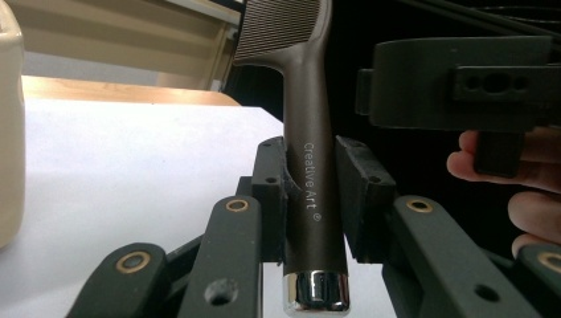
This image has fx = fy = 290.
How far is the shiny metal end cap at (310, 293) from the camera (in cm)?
7.8
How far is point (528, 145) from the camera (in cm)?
13.5
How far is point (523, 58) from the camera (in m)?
0.070
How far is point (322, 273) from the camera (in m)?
0.077
